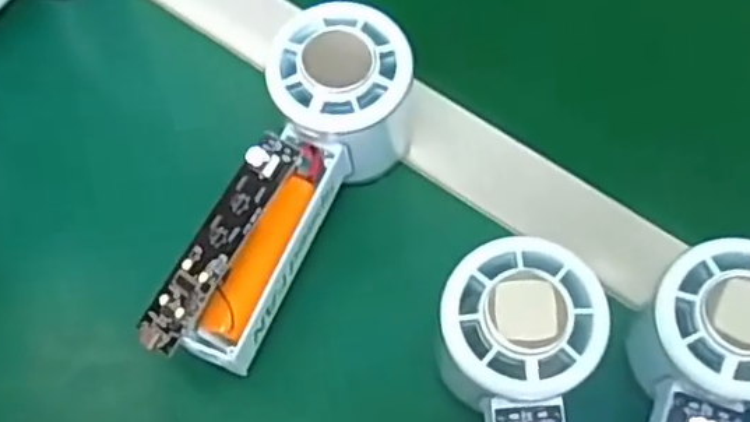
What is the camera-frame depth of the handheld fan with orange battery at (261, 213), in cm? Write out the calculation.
Edge pixels: (379, 11), (211, 365)
Real size across the line of sight ~ 15.8 cm
Size in the image = sqrt((379 - 211)**2 + (365 - 11)**2) = 392 px
Focal length ~ 800 px
Depth = focal length * real size / size in the image = 800 * 15.8 / 392 = 32.2 cm
